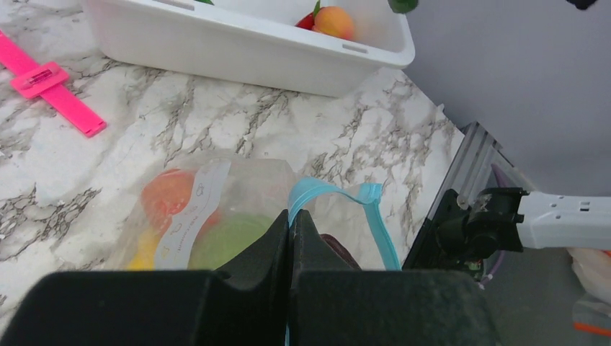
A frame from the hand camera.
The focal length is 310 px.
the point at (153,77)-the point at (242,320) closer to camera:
The point at (242,320)
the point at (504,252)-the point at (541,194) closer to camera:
The point at (541,194)
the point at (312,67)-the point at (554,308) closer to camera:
The point at (312,67)
